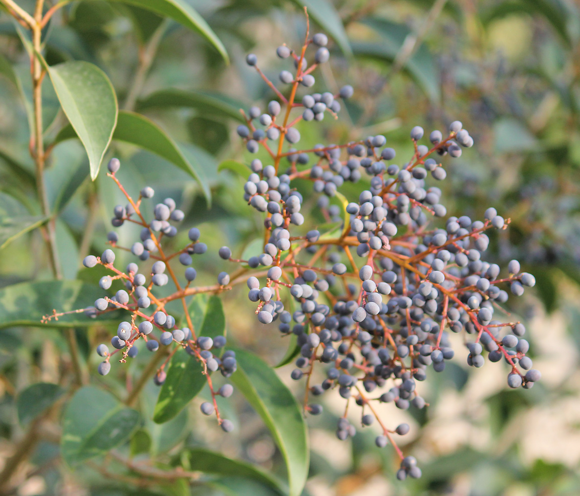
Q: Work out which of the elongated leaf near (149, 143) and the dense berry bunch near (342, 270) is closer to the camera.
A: dense berry bunch
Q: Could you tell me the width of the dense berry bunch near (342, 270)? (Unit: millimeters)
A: 174
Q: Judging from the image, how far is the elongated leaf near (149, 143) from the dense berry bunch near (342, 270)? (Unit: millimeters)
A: 116
